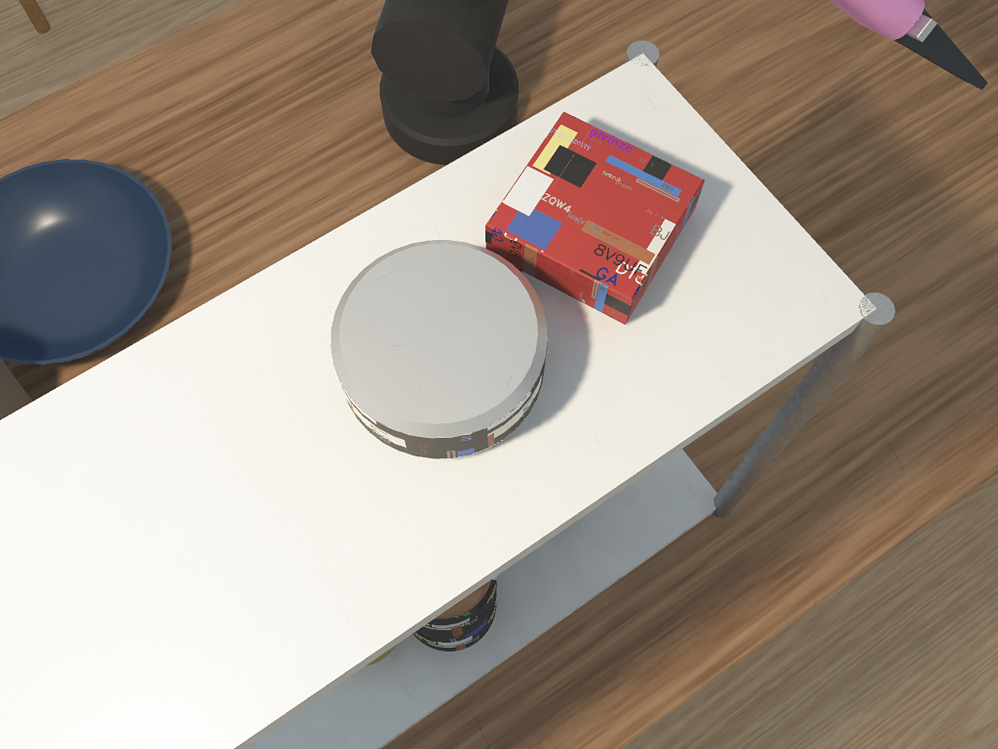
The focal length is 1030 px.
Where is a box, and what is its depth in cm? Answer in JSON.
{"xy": [593, 216], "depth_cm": 43.0}
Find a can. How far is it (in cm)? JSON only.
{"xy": [440, 348], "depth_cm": 39.5}
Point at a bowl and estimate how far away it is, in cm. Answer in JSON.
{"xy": [76, 258], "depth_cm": 81.4}
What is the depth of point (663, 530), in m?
0.723
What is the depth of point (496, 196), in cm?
46.2
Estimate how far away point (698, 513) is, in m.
0.728
